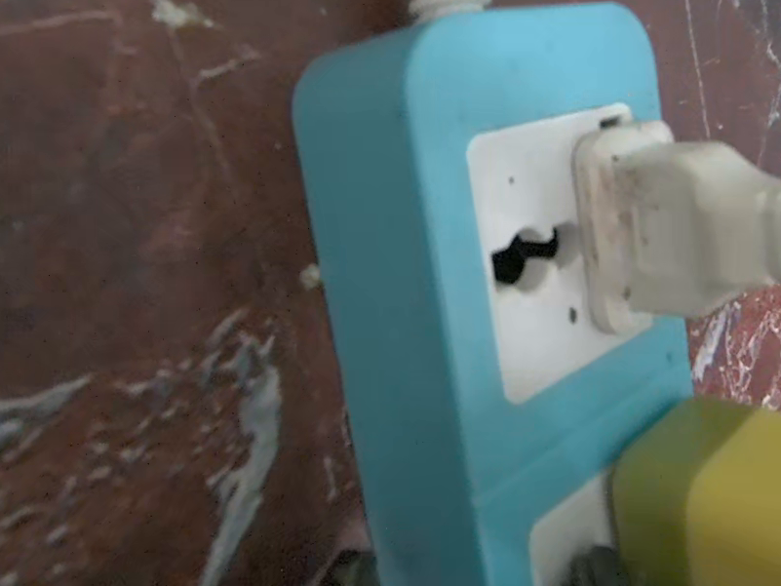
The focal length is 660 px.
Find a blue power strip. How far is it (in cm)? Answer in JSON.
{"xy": [468, 463], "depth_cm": 8.3}
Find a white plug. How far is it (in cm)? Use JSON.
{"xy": [696, 227], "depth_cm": 8.6}
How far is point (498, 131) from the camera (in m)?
0.085
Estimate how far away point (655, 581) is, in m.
0.091
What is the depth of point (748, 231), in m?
0.081
